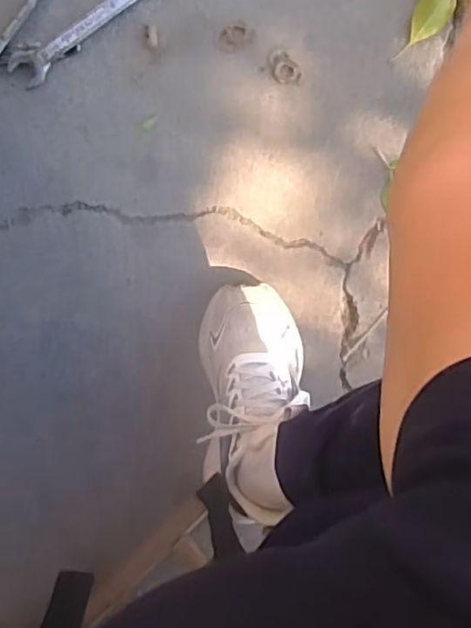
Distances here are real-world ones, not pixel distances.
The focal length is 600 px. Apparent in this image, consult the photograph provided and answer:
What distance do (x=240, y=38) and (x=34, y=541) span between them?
619mm

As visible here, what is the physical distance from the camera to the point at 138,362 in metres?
0.684

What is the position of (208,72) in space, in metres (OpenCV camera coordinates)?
(-0.029, -0.251, 0.608)

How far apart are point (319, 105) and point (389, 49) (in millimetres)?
91

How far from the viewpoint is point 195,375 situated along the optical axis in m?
0.691

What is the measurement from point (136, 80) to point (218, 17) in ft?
0.343

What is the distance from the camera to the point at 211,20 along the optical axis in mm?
596

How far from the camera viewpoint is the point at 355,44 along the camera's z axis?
0.619 metres

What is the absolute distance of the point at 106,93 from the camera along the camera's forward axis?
609 mm

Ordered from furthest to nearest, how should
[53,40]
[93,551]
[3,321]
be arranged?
[93,551] → [3,321] → [53,40]

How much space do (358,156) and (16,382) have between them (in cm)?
45.1

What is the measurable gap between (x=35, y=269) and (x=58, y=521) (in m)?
0.304

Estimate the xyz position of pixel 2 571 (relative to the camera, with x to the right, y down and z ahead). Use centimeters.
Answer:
(-28.6, 31.2, 72.9)

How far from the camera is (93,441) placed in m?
0.698

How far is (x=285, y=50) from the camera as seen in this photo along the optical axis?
61.2 centimetres

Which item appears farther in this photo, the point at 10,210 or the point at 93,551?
the point at 93,551

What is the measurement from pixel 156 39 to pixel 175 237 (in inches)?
8.17

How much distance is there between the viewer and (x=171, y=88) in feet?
2.009

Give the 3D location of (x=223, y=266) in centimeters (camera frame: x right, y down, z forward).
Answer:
(-1.6, -5.3, 66.2)

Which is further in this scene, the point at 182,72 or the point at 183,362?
the point at 183,362

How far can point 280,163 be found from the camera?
0.640 metres

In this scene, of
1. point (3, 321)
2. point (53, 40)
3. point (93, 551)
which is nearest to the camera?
point (53, 40)

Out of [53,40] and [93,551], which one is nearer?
[53,40]
